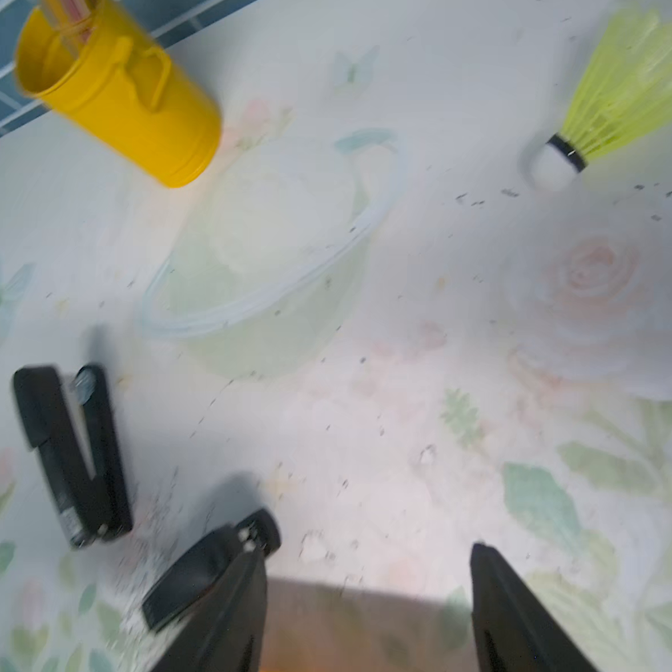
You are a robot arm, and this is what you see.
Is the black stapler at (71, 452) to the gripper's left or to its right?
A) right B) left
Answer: B)
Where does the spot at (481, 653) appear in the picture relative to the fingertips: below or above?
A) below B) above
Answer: A)
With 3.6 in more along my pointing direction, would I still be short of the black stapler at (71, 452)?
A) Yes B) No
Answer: A)
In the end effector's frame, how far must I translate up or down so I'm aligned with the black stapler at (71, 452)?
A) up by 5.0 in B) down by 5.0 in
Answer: B)
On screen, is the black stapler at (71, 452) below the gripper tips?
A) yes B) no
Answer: B)
